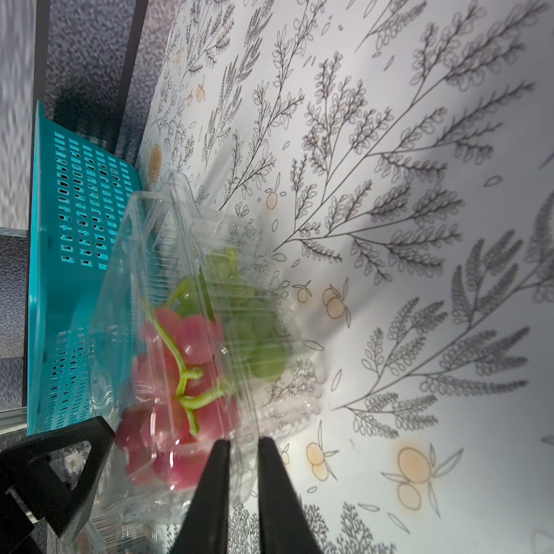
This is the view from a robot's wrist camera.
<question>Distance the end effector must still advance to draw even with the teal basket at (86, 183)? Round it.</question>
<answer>9 inches</answer>
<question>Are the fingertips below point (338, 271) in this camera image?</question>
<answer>Yep</answer>
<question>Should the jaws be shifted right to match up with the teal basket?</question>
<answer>Nope</answer>
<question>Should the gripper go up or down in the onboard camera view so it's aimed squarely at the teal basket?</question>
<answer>Up</answer>
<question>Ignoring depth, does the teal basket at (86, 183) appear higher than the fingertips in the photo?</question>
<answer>Yep</answer>
